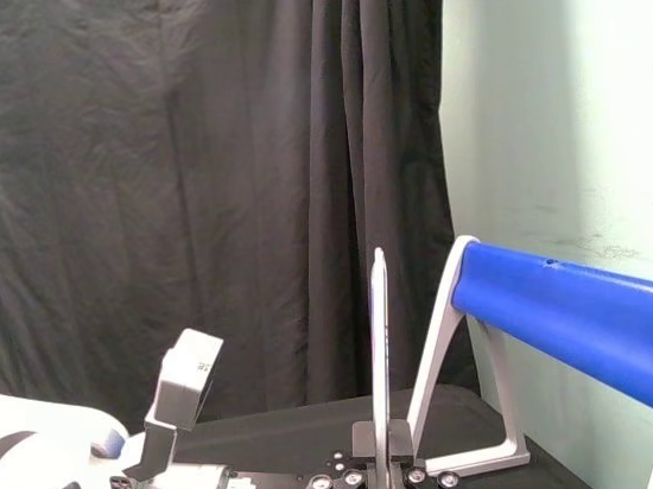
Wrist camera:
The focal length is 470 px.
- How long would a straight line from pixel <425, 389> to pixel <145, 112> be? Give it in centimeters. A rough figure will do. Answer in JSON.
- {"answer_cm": 103}
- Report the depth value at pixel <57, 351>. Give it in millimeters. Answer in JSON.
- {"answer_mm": 1343}
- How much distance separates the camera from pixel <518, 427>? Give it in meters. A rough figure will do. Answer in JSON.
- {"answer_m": 0.54}
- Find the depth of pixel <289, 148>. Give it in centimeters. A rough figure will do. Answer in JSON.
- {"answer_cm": 112}
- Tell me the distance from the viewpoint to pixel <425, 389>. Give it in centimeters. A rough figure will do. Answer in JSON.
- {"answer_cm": 49}
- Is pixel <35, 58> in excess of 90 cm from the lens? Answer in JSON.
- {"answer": true}
